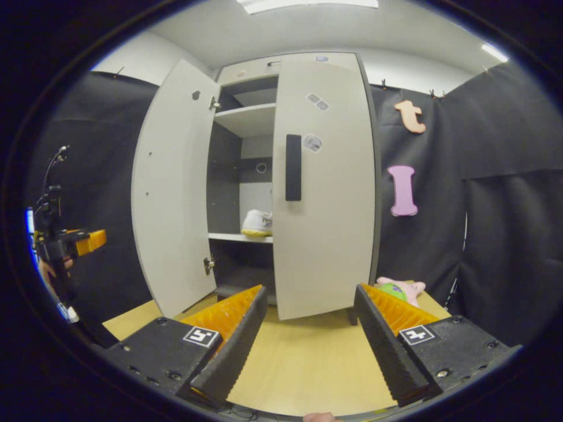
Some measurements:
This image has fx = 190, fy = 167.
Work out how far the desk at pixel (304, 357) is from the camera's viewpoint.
About 33.1 cm.
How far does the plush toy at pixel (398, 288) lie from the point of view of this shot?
About 55.7 cm.
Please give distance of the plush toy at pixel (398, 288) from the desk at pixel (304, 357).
About 46.4 cm.
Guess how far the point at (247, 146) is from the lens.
About 80.8 cm.
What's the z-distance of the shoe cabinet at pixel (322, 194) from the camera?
About 42.4 cm.
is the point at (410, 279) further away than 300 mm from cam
Yes.
